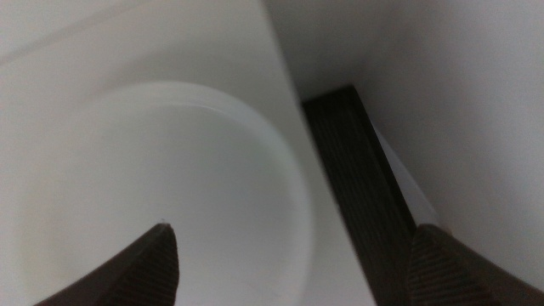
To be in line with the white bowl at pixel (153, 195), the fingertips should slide 8.8 cm to the left.
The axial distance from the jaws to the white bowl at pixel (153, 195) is 13.4 cm.
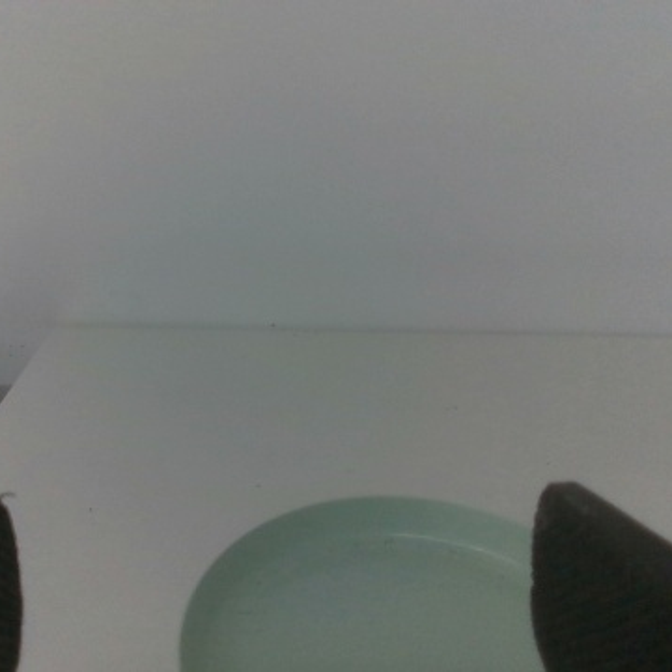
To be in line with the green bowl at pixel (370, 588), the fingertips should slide 5.2 cm to the right.
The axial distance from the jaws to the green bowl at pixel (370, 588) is 21.6 cm.
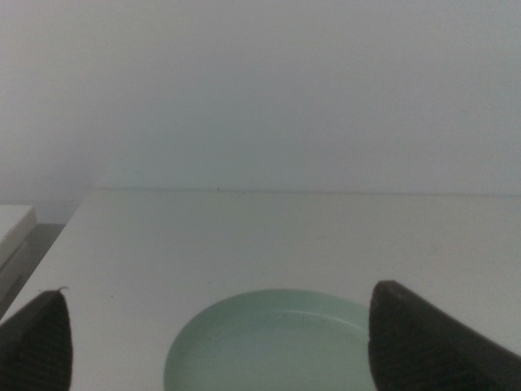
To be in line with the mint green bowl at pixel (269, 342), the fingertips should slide 4.8 cm to the right.
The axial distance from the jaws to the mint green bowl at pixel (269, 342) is 21.6 cm.
